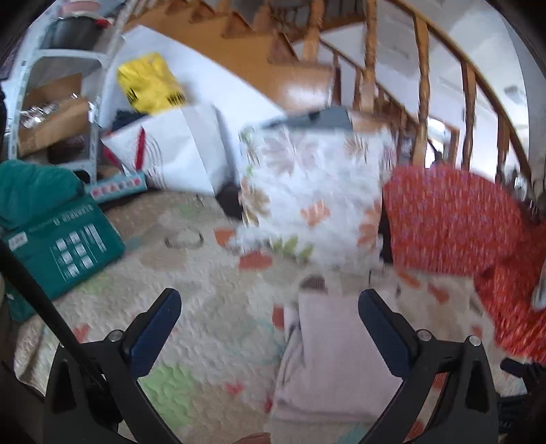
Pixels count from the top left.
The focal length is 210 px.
Operator: what is distance of the quilt at pixel (212, 301) to the camera
I need it in cm. Tell me briefly.
Robot: 37.0 centimeters, roughly.
Operator: closer to camera: the yellow plastic bag or the spot at (397, 108)? Answer in a sentence.
Robot: The yellow plastic bag is closest.
Operator: Locate a folded pink garment with one point.
Robot: (338, 355)
